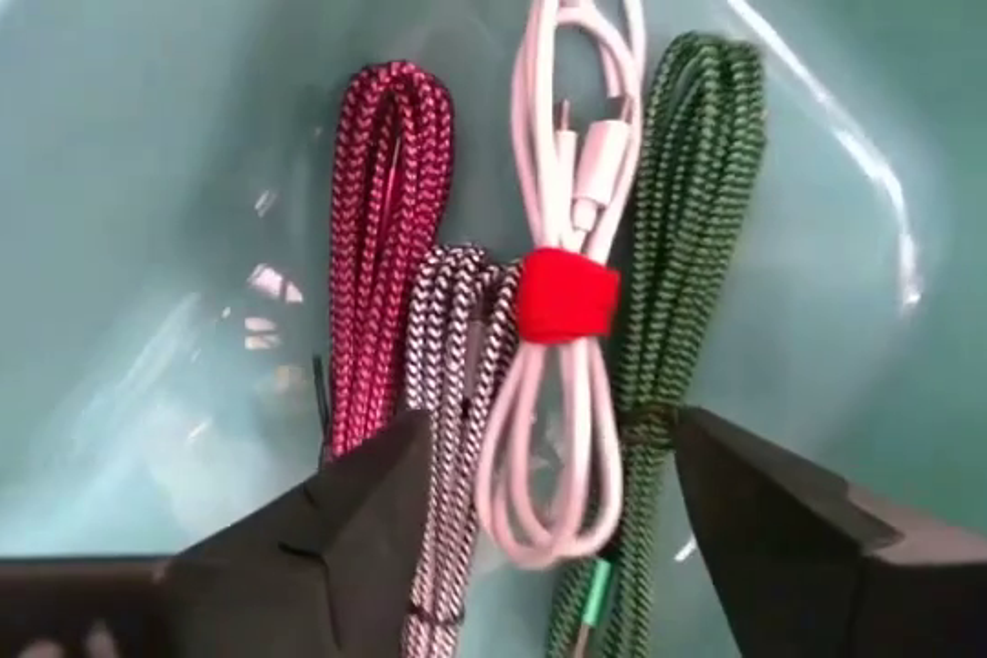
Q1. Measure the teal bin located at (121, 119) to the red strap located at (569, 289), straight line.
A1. distance from the teal bin located at (121, 119) to the red strap located at (569, 289) is roughly 3.9 in

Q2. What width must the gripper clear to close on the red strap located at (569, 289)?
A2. The span of the red strap located at (569, 289) from edge to edge is 0.8 in.

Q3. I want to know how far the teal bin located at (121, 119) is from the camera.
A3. In camera coordinates, the teal bin located at (121, 119) has a depth of 4.8 in.

